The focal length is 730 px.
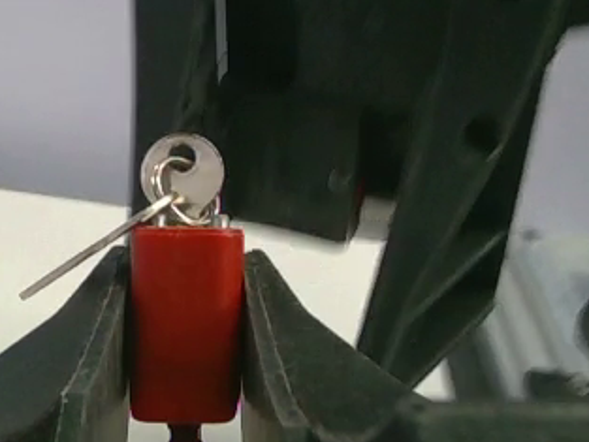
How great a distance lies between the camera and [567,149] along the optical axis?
699 millimetres

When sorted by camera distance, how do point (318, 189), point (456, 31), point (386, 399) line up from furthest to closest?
1. point (318, 189)
2. point (456, 31)
3. point (386, 399)

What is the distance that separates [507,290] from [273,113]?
486 mm

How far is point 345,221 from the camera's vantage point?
0.702 feet

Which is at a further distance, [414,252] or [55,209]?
[55,209]

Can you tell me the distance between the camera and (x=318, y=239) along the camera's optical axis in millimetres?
222

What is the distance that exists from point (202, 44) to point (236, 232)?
7.9 centimetres

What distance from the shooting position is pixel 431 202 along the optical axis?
162mm

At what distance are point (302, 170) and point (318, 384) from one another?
0.428 feet

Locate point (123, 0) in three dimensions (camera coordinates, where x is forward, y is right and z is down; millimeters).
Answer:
(622, -150, -194)

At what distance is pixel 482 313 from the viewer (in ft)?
0.670

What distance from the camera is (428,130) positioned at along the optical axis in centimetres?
16.3

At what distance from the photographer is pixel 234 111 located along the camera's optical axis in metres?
0.206

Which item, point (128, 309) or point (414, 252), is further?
point (414, 252)

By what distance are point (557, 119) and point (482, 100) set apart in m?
0.563

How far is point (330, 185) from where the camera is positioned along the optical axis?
0.690ft

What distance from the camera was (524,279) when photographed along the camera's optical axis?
665 mm

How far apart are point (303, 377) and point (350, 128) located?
0.121 meters

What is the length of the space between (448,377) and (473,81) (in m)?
0.426

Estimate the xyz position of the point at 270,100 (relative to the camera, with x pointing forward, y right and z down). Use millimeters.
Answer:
(202, -7, -33)

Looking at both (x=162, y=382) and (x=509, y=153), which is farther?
(x=509, y=153)

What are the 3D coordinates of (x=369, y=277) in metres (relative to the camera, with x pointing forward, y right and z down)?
(0.628, 0.061, 0.046)

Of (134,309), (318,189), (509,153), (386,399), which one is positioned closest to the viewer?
(386,399)
